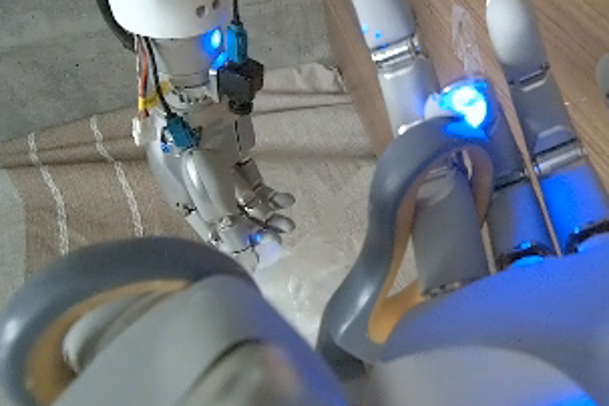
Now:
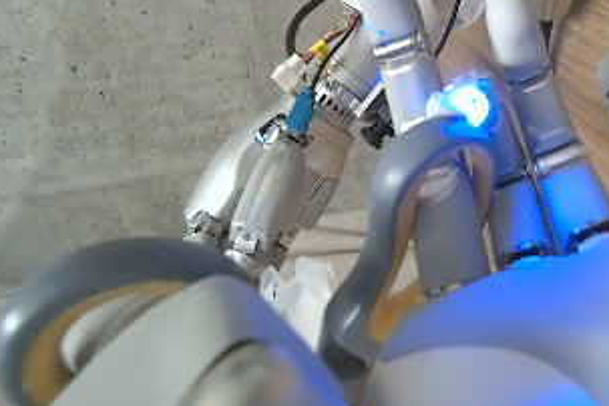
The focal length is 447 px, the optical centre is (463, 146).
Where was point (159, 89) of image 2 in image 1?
out of view
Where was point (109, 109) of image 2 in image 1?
out of view
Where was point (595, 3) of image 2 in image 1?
out of view
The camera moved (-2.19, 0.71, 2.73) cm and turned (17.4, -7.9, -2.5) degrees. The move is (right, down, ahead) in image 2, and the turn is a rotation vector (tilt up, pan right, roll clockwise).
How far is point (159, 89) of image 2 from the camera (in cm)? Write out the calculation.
Match in image 1: out of view, so can't triangulate
Estimated depth ≈ 84.2 cm
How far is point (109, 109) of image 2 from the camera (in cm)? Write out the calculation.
Match in image 1: out of view, so can't triangulate
Estimated depth ≈ 82.9 cm
